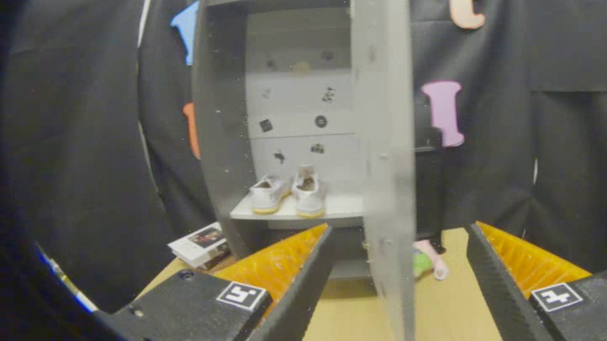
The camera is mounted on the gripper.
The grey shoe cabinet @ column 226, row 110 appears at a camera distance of 733 mm.
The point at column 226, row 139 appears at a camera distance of 736 mm.
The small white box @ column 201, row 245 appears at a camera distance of 909 mm.
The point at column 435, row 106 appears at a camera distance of 971 mm.
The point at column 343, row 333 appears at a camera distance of 591 mm.
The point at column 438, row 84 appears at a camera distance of 953 mm.
